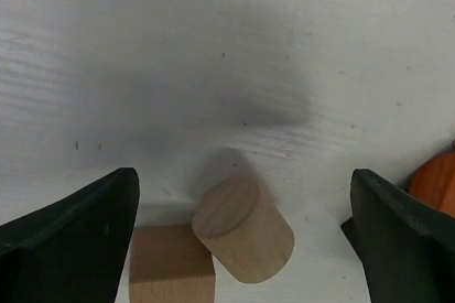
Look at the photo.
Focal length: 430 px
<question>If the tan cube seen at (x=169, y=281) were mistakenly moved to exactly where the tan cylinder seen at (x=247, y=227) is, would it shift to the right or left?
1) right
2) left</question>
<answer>1</answer>
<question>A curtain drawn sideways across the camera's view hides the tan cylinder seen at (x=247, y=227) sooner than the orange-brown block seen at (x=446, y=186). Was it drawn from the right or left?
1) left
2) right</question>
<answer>1</answer>
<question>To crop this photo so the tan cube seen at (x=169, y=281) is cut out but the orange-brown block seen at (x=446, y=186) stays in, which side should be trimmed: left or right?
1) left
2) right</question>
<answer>1</answer>
